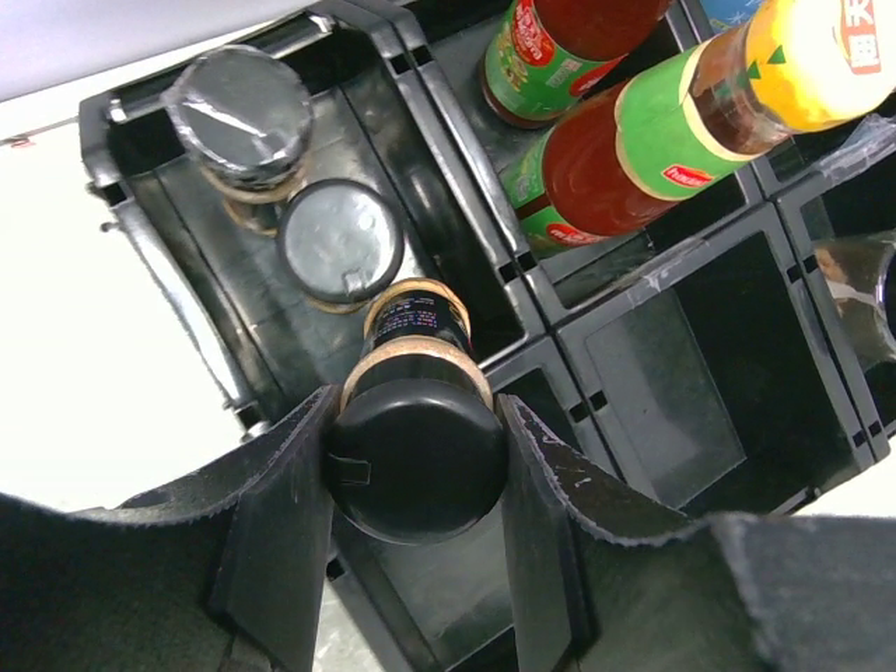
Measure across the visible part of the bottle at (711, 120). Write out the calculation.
True size ≈ 3.4 cm
Edge pixels: (679, 57), (735, 168)
Apparent size = √((735 - 679)² + (168 - 57)²) = 124 px
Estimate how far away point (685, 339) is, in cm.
32.2
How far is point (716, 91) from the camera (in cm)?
13.4
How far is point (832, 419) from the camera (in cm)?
26.1
